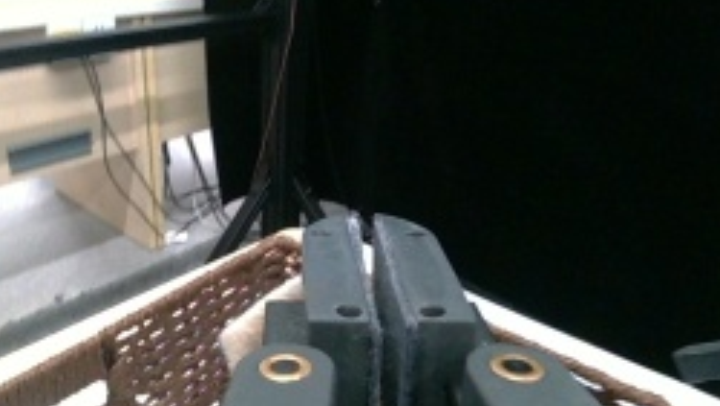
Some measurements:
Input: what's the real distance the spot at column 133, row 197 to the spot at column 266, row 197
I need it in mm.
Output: ~407 millimeters
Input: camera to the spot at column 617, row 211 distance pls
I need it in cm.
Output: Roughly 125.0 centimeters.
